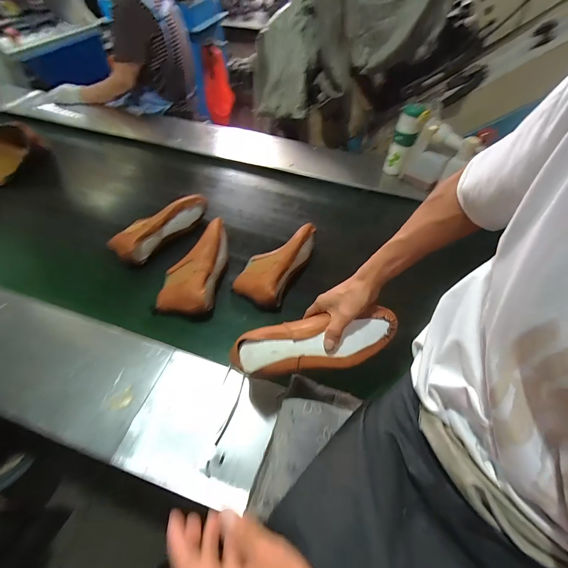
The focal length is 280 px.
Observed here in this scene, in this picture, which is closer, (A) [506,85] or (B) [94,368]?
(B) [94,368]

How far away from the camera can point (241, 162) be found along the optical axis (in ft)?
3.71

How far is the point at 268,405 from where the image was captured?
57.0cm

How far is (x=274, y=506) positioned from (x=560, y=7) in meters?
1.59

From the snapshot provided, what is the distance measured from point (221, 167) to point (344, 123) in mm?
616

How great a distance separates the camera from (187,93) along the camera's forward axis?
1448mm

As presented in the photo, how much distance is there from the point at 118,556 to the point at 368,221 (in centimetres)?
157.0

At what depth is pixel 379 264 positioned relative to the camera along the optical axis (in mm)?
449

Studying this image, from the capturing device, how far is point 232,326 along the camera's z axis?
2.401 feet

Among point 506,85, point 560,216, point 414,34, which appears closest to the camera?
point 560,216

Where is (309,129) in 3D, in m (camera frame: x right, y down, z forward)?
(0.128, -0.785, 1.443)

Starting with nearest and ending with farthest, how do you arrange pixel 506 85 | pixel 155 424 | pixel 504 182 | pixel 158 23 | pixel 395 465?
pixel 504 182, pixel 395 465, pixel 155 424, pixel 506 85, pixel 158 23

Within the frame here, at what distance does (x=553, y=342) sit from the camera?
0.662ft

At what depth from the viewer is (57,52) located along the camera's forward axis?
1.57m

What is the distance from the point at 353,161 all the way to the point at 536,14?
2.453 feet

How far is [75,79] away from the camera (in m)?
1.72

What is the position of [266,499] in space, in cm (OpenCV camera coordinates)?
(-2.7, 33.3, 43.8)

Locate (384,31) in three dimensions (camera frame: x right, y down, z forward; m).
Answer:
(0.385, -0.965, 1.086)

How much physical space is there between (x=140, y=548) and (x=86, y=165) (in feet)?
5.22

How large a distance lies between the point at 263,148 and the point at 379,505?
1147mm

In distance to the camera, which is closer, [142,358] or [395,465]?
[395,465]

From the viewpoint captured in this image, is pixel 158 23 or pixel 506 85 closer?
pixel 506 85

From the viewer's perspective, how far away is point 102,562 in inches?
41.88
